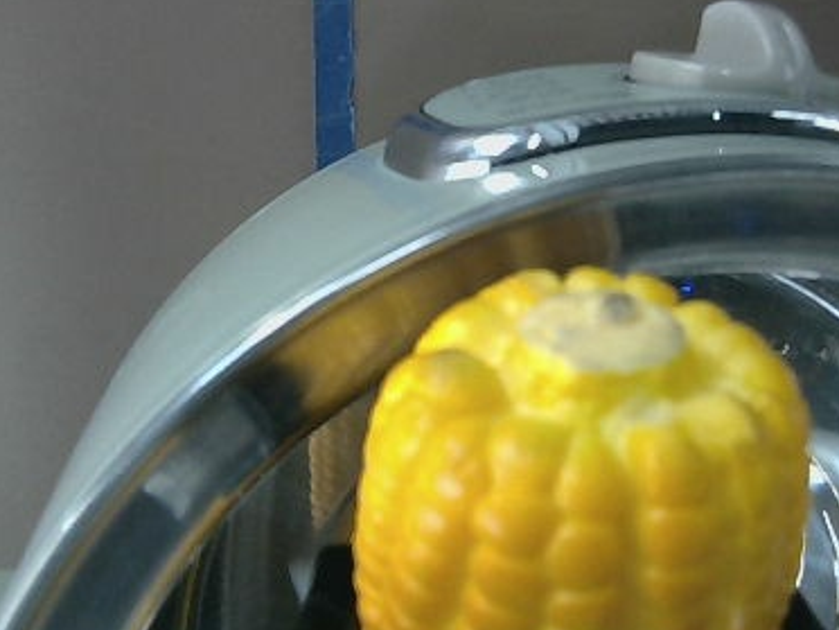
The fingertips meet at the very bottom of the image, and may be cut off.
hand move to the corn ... Right 0 inches, up 1 inch, back 2 inches.
